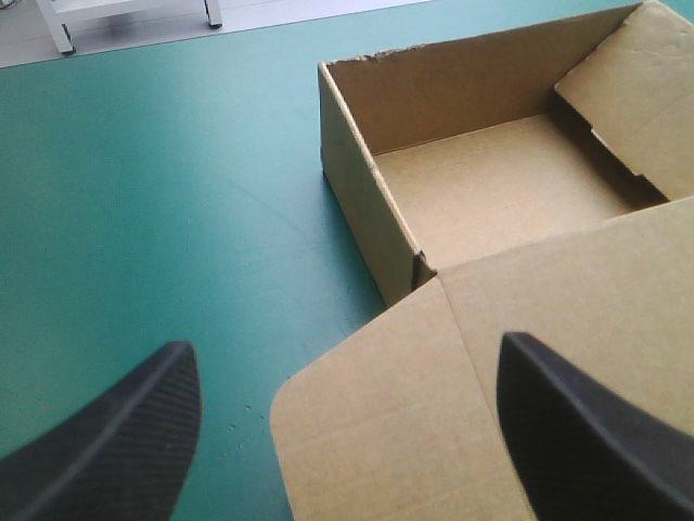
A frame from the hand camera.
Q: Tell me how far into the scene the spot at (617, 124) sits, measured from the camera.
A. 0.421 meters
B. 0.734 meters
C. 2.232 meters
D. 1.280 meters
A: A
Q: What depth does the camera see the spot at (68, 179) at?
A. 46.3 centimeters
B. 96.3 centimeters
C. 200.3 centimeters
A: A
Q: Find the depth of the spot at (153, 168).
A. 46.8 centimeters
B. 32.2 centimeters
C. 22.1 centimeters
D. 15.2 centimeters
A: A
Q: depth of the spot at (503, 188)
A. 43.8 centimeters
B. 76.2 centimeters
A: A
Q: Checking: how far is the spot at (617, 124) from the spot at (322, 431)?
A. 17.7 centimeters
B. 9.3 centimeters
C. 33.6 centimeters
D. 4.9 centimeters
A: C
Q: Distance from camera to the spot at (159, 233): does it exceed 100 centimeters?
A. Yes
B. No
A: B
